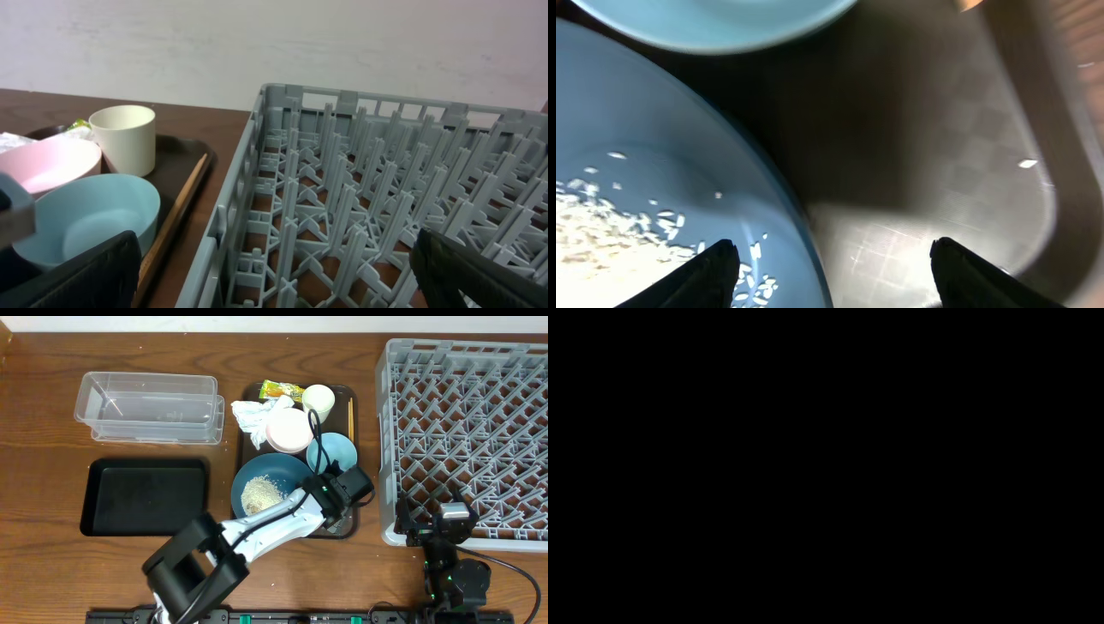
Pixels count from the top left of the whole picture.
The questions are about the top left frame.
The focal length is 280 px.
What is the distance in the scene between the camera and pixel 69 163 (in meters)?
0.37

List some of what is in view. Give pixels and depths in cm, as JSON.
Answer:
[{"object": "cup", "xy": [127, 137], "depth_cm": 33.0}, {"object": "pink bowl", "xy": [46, 163], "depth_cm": 36.2}, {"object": "light-blue bowl", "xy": [94, 218], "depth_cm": 30.6}]

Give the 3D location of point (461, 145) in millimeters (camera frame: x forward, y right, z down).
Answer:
(460, 317, -12)

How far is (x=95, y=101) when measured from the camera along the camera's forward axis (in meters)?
0.61

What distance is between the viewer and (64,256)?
0.26 meters

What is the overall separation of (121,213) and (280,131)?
11.18 inches

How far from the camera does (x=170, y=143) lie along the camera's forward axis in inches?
18.08

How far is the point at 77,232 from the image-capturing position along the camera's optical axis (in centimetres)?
29.1

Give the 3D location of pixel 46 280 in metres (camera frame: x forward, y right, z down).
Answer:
(0.060, -0.049, 0.028)

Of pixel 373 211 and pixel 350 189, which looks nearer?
pixel 350 189

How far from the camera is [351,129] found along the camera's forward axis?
49.5 cm

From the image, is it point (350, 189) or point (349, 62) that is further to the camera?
point (349, 62)

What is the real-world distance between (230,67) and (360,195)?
372mm

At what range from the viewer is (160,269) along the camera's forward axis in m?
0.27

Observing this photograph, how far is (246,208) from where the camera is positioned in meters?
0.30

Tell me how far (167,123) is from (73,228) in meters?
0.28

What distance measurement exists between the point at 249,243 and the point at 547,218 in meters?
0.39

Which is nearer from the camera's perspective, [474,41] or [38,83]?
[474,41]
